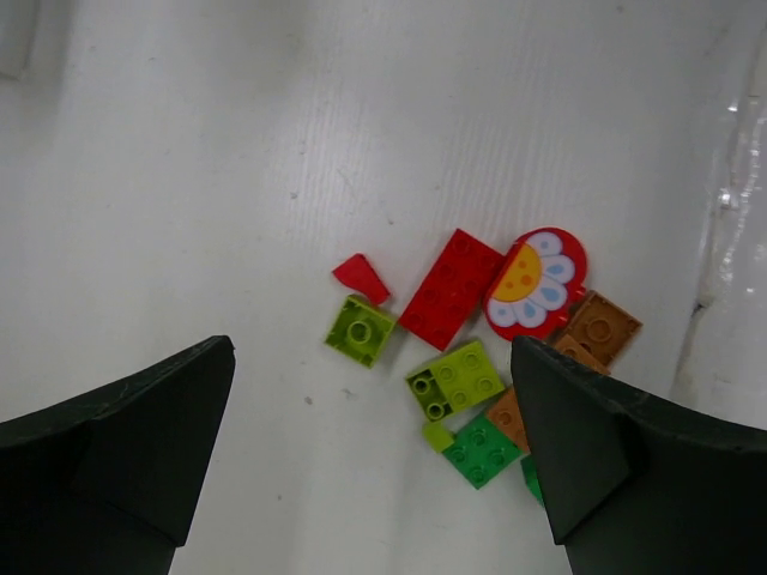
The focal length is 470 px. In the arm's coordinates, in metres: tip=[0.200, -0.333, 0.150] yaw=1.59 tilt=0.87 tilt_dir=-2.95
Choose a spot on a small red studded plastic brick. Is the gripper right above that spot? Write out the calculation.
Small red studded plastic brick: pixel (467, 266)
Spot straight below the gripper: (417, 316)
Error right in the image ≈ 0.028 m
Error up in the image ≈ 0.027 m
Image right, in the arm's axes = (cos(yaw), sin(yaw)) = (cos(1.59), sin(1.59)) = (-0.019, 1.000)
Image up, in the arm's axes = (-sin(yaw), cos(yaw)) = (-1.000, -0.019)
Move = error right * image right + error up * image up = 0.028 * (-0.019, 1.000) + 0.027 * (-1.000, -0.019) = (-0.028, 0.027) m
Goal = tip + move = (0.200, -0.333) + (-0.028, 0.027) = (0.172, -0.306) m
Length of the move = sqrt((-0.028)^2 + 0.027^2) = 0.039 m
Lined up (within 0.02 m)? 0.039 >= 0.02, so no
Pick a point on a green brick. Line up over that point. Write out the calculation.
Green brick: pixel (483, 452)
Spot straight below the gripper: (417, 316)
Error right in the image ≈ 0.036 m
Error up in the image ≈ -0.080 m
Image right, in the arm's axes = (cos(yaw), sin(yaw)) = (cos(1.59), sin(1.59)) = (-0.019, 1.000)
Image up, in the arm's axes = (-sin(yaw), cos(yaw)) = (-1.000, -0.019)
Move = error right * image right + error up * image up = 0.036 * (-0.019, 1.000) + (-0.080) * (-1.000, -0.019) = (0.079, 0.038) m
Goal = tip + move = (0.200, -0.333) + (0.079, 0.038) = (0.279, -0.295) m
Length of the move = sqrt(0.079^2 + 0.038^2) = 0.088 m
Lined up already (within 0.02 m)? 0.088 >= 0.02, so no
